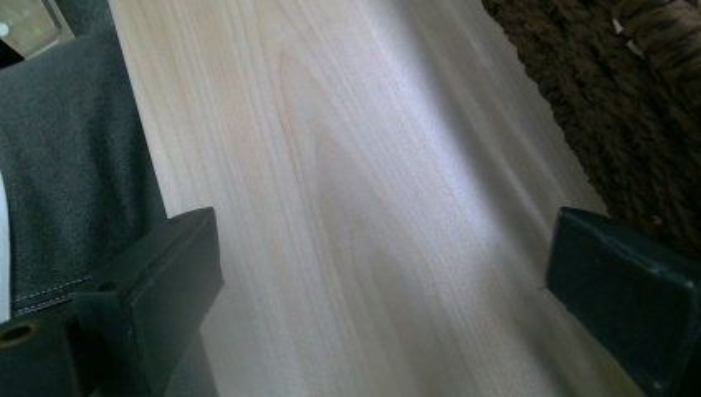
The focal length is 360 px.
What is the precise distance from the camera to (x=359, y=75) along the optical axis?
5.81 inches

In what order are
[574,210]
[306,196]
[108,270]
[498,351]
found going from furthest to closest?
[306,196], [498,351], [574,210], [108,270]

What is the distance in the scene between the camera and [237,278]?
0.14 m

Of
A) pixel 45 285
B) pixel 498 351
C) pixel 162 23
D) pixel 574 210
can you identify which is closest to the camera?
pixel 574 210

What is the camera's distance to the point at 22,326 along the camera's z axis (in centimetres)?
5.2

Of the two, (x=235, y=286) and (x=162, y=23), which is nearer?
(x=235, y=286)

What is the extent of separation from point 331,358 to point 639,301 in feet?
0.31

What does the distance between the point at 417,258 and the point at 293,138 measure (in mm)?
69

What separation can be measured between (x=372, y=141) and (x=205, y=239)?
0.08m

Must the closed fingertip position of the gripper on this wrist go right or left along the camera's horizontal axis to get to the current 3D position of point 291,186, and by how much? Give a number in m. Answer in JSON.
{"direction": "left", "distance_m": 0.032}

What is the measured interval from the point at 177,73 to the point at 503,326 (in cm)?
17.0

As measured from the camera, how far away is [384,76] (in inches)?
5.73

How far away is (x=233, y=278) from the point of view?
0.14m

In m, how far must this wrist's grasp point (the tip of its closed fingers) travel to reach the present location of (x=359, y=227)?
0.02

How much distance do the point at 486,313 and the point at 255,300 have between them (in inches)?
3.28

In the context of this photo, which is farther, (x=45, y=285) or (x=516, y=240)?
(x=45, y=285)

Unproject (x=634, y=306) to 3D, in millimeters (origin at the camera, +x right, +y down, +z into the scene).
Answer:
(53, 20, 67)

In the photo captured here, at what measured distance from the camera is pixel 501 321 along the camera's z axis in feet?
0.39

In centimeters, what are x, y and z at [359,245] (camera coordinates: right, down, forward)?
(0.4, 1.8, 13.3)

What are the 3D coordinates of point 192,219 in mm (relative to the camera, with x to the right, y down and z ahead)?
(-39, 5, 88)

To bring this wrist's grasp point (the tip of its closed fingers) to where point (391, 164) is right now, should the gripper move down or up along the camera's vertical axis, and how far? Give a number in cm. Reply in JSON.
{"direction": "up", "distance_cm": 1.9}

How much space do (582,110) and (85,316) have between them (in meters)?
0.14

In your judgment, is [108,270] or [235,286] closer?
[108,270]

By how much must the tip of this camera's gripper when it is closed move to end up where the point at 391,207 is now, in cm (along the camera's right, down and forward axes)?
(0.6, -0.3, 2.2)

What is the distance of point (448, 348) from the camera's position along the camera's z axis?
0.12 m

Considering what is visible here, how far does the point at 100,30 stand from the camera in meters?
0.28

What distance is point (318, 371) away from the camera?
12.7 centimetres
